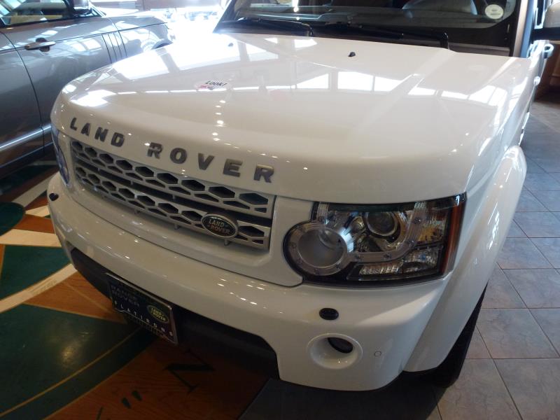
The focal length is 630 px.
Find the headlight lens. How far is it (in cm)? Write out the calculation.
Location: (376, 242)
Edge pixels: (285, 252), (458, 232)
Apparent span = sqrt((458 - 285)**2 + (252 - 232)**2) = 174 px
Physical span ~ 45.2 cm
Distance = focal length * physical span / apparent span = 630 * 45.2 / 174 = 163.7 cm
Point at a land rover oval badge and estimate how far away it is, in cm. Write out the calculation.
Location: (220, 225)
Edge pixels: (202, 218), (236, 232)
Apparent span = sqrt((236 - 202)**2 + (232 - 218)**2) = 37 px
Physical span ~ 10.2 cm
Distance = focal length * physical span / apparent span = 630 * 10.2 / 37 = 173.7 cm
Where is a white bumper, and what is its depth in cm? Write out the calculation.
Location: (297, 308)
Edge pixels: (66, 248), (475, 301)
Apparent span = sqrt((475 - 66)**2 + (301 - 248)**2) = 412 px
Physical span ~ 112.7 cm
Distance = focal length * physical span / apparent span = 630 * 112.7 / 412 = 172.3 cm
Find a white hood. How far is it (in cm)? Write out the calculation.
Location: (311, 114)
Edge pixels: (59, 103), (517, 124)
Apparent span = sqrt((517 - 59)**2 + (124 - 103)**2) = 458 px
Physical span ~ 133.1 cm
Distance = focal length * physical span / apparent span = 630 * 133.1 / 458 = 183.1 cm
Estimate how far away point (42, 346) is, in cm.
251.4
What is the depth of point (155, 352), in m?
2.50
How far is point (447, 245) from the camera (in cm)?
164.1
